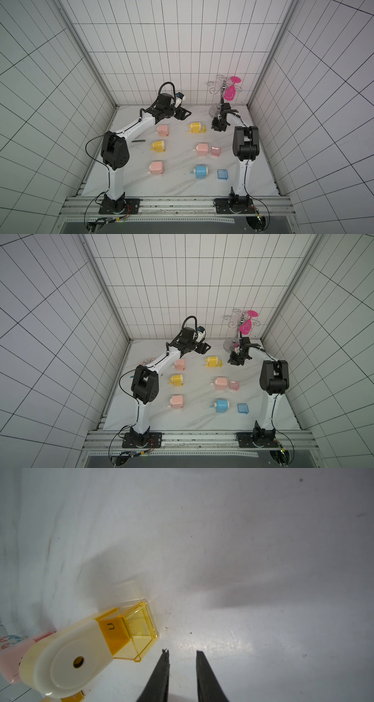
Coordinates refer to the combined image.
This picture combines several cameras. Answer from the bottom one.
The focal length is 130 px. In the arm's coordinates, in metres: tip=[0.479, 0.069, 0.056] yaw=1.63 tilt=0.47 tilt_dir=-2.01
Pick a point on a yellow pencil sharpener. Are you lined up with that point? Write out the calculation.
Yellow pencil sharpener: pixel (67, 660)
Spot straight below the gripper: (198, 631)
Error right in the picture ≈ -0.093 m
Error up in the picture ≈ -0.013 m
Picture right, in the arm's axes = (cos(yaw), sin(yaw)) = (cos(1.63), sin(1.63)) = (-0.059, 0.998)
Picture up, in the arm's axes = (-sin(yaw), cos(yaw)) = (-0.998, -0.059)
Move = error right × picture right + error up × picture up = -0.093 × (-0.059, 0.998) + (-0.013) × (-0.998, -0.059) = (0.018, -0.092) m
New position = tip + move = (0.479, 0.069) + (0.018, -0.092) = (0.497, -0.023) m
Distance to move = √(0.018² + (-0.092)²) = 0.094 m
Lined up (within 0.02 m)? 0.094 ≥ 0.02, so no
